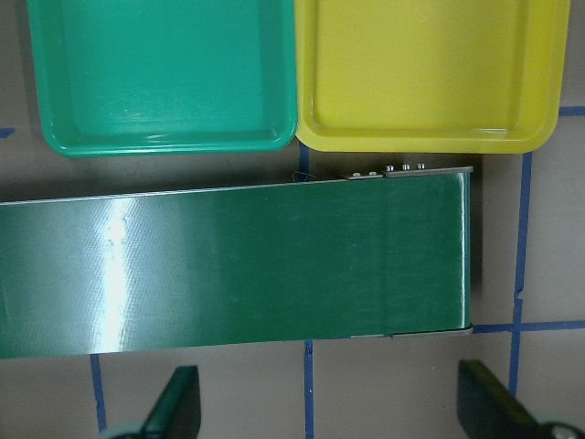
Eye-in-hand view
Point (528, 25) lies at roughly 41.9 centimetres from the camera.
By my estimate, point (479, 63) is 43.1 centimetres from the camera.
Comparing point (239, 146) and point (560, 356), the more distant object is point (560, 356).
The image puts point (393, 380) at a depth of 49.6 centimetres.
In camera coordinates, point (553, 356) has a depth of 49.4 centimetres.
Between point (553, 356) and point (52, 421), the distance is 59.8 centimetres.
